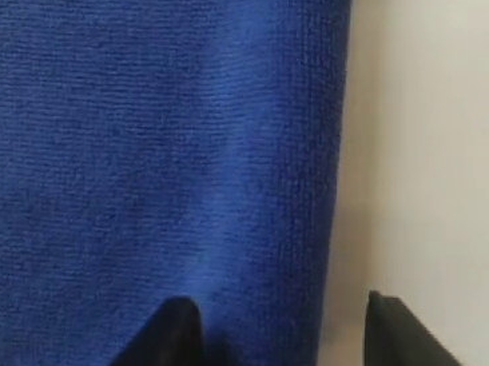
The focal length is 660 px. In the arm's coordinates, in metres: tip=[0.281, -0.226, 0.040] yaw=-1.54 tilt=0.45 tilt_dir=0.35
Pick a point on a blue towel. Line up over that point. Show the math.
Blue towel: pixel (95, 64)
Where the gripper would land: (282, 344)
Gap right in the image ~ -0.043 m
Gap up in the image ~ 0.056 m
Image right, in the arm's axes = (cos(yaw), sin(yaw)) = (cos(-1.54), sin(-1.54)) = (0.031, -1.000)
Image up, in the arm's axes = (-sin(yaw), cos(yaw)) = (1.000, 0.031)
Move = gap right * image right + gap up * image up = -0.043 * (0.031, -1.000) + 0.056 * (1.000, 0.031) = (0.055, 0.045) m
New position = tip + move = (0.281, -0.226) + (0.055, 0.045) = (0.336, -0.181) m
Distance to move = sqrt(0.055**2 + 0.045**2) = 0.071 m
Lined up to begin with (within 0.02 m)? 0.071 >= 0.02, so no
